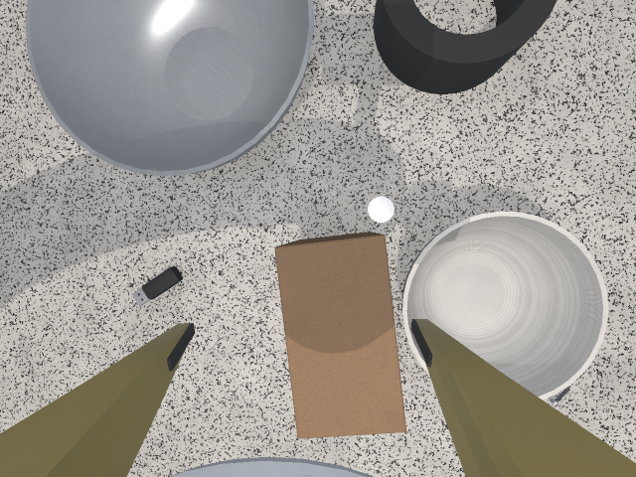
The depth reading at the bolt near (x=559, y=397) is 24.8 centimetres.
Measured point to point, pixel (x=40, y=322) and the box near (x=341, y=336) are 28.9 centimetres apart.
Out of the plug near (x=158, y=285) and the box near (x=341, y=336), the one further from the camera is the plug.
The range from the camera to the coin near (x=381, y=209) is 25.5 centimetres.
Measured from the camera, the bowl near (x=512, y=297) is 24.7 centimetres away.
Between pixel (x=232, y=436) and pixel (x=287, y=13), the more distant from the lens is pixel (x=232, y=436).
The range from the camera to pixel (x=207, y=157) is 23.8 centimetres.
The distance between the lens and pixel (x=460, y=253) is 24.8 centimetres.
